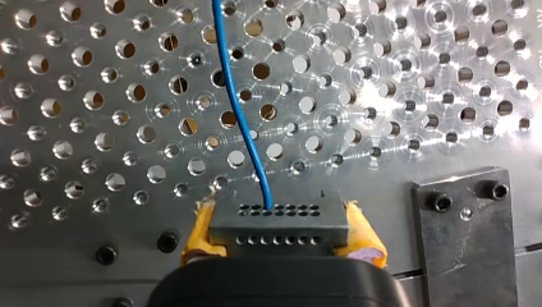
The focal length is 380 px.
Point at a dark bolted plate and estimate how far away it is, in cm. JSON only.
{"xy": [464, 236], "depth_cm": 20.5}
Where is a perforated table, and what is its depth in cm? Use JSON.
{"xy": [96, 128], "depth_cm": 18.5}
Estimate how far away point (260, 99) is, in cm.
18.9
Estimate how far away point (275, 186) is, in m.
0.197
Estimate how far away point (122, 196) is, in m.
0.191
